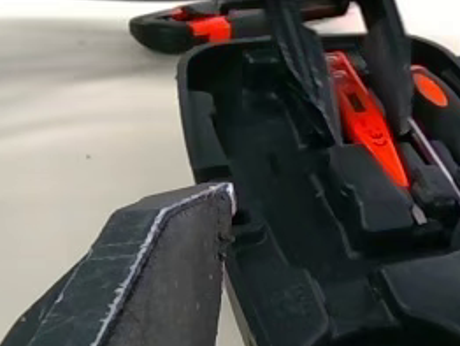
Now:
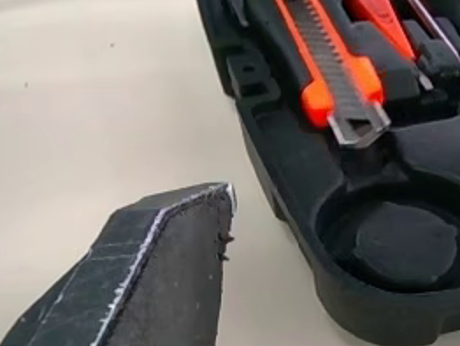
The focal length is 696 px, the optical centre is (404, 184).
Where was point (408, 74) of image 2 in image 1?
[400, 203]
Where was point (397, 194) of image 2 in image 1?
[388, 342]
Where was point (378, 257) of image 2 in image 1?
out of view
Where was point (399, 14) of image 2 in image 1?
[393, 136]
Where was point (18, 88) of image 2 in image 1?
out of view
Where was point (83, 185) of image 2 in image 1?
hidden
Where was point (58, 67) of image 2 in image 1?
[27, 181]
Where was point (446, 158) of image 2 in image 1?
[441, 302]
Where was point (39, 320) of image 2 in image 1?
on the gripper
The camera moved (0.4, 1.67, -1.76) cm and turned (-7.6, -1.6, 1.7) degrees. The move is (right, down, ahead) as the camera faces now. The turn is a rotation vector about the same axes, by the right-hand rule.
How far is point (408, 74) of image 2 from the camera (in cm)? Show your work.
In image 1: (400, 203)
Lens distortion: small
Corrected for the turn = (400, 203) rotated by (7.6, 1.6, -1.7) degrees = (419, 110)
Disparity in y = 110 − 74 = 36 px
Pixels from centre = 110 − 184 = -74 px
Depth = (focal length × move down − pixels from centre × move ahead) ÷ disparity = (696 × 1.67 − (-74) × (-1.76)) ÷ 36 = (1162.32 − 130.24) ÷ 36 = 1032.08 ÷ 36 = 28.7 cm
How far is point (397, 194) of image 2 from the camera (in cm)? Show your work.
In image 1: (388, 342)
Lens distortion: small
Corrected for the turn = (388, 342) rotated by (7.6, 1.6, -1.7) degrees = (411, 247)
Disparity in y = 247 − 194 = 53 px
Pixels from centre = 247 − 184 = 63 px
Depth = (focal length × move down − pixels from centre × move ahead) ÷ disparity = (696 × 1.67 − 63 × (-1.76)) ÷ 53 = (1162.32 − (-110.88)) ÷ 53 = 1273.2 ÷ 53 = 24.0 cm
